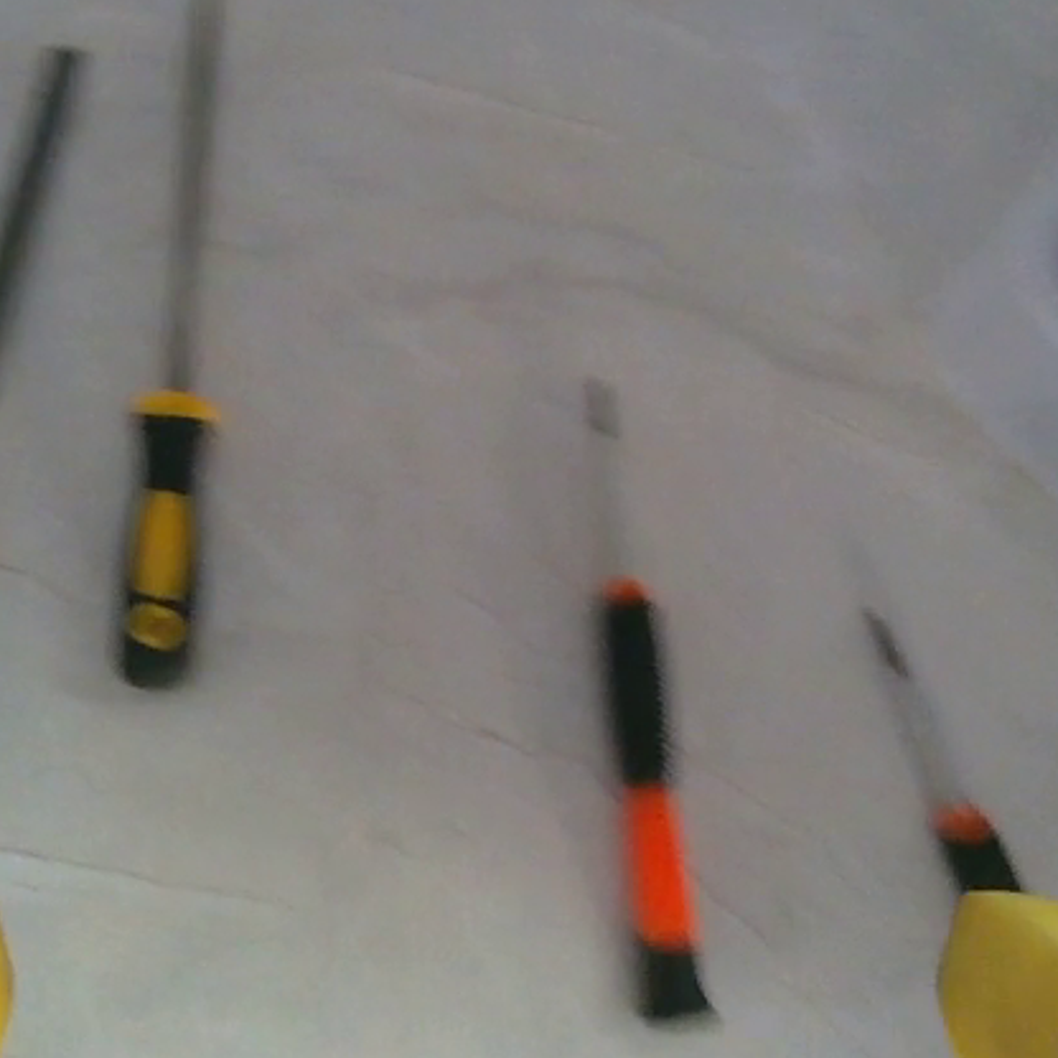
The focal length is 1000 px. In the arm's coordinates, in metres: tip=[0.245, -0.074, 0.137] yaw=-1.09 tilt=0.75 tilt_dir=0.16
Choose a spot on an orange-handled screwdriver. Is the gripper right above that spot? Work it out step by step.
Orange-handled screwdriver: at (644, 797)
Where the gripper would land: (303, 883)
Offset right in the picture ~ 0.071 m
Offset up in the picture ~ 0.017 m
Picture right, in the arm's axes = (cos(yaw), sin(yaw)) = (cos(-1.09), sin(-1.09)) = (0.462, -0.887)
Picture up, in the arm's axes = (-sin(yaw), cos(yaw)) = (0.887, 0.462)
Move = offset right * picture right + offset up * picture up = 0.071 * (0.462, -0.887) + 0.017 * (0.887, 0.462) = (0.048, -0.055) m
New position = tip + move = (0.245, -0.074) + (0.048, -0.055) = (0.293, -0.129) m
Length of the move = sqrt(0.048**2 + (-0.055)**2) = 0.073 m
Lined up (within 0.02 m)? 0.073 >= 0.02, so no
